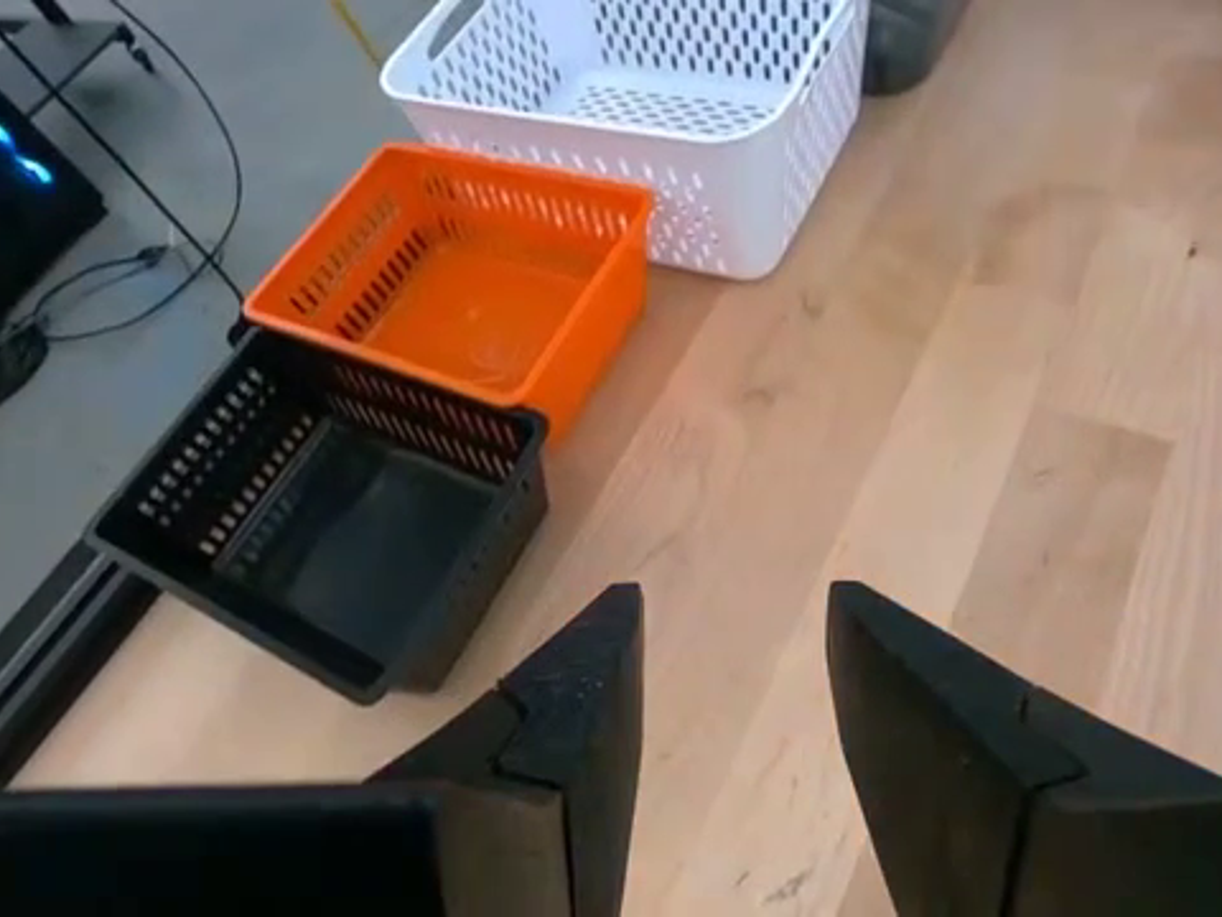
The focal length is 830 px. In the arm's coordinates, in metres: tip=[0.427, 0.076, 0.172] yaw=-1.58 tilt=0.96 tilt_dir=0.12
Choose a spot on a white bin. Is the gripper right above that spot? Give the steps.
White bin: at (688, 98)
Going straight down, the gripper lands at: (788, 844)
Error right in the picture ≈ -0.020 m
Error up in the picture ≈ 0.369 m
Picture right, in the arm's axes = (cos(yaw), sin(yaw)) = (cos(-1.58), sin(-1.58)) = (-0.009, -1.000)
Picture up, in the arm's axes = (-sin(yaw), cos(yaw)) = (1.000, -0.009)
Move = error right · picture right + error up · picture up = -0.020 · (-0.009, -1.000) + 0.369 · (1.000, -0.009) = (0.369, 0.017) m
New position = tip + move = (0.427, 0.076) + (0.369, 0.017) = (0.796, 0.093) m
Distance to move = √(0.369² + 0.017²) = 0.369 m
Lined up (within 0.02 m)? 0.369 ≥ 0.02, so no
